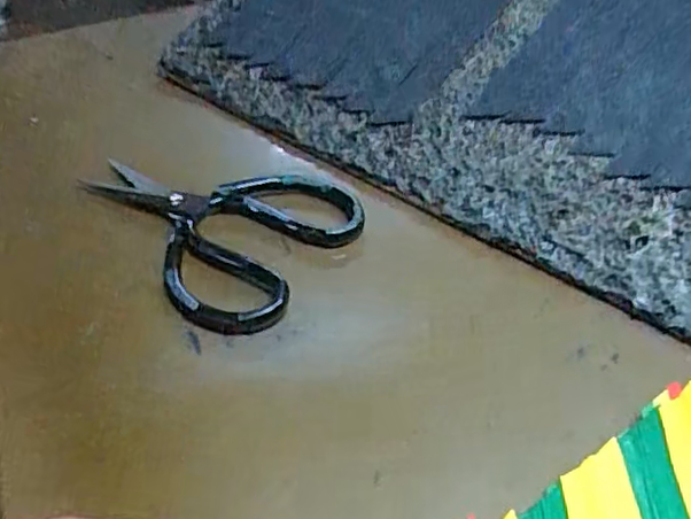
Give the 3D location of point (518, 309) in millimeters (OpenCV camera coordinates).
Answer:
(94, 27, 391)

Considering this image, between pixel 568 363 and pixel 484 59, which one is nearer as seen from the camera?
pixel 568 363

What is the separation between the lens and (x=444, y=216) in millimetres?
450

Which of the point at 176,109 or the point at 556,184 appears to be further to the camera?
the point at 176,109

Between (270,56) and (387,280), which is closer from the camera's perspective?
(387,280)

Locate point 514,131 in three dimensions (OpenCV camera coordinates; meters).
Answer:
(0.109, -0.082, 0.465)

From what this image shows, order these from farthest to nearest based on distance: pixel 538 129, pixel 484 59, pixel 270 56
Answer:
pixel 270 56, pixel 484 59, pixel 538 129

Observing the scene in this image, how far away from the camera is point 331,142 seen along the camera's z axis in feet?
1.65

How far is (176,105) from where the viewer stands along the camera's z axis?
22.81 inches

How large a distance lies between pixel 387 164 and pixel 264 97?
124 mm

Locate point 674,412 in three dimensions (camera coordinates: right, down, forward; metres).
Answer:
(0.152, 0.071, 0.334)

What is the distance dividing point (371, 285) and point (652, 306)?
0.499ft

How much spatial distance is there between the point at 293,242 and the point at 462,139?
0.13m

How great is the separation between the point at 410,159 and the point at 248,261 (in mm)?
132

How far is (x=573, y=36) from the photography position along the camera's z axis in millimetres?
494

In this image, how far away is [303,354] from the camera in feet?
1.23

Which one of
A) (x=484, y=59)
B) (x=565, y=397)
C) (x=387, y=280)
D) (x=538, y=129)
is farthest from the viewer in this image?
(x=484, y=59)

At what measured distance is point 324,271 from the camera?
421mm

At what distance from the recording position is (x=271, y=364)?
1.225ft

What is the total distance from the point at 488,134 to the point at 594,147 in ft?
0.22

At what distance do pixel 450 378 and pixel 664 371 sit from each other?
107 millimetres

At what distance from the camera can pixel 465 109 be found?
0.49 metres

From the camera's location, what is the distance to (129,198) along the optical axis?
18.70 inches
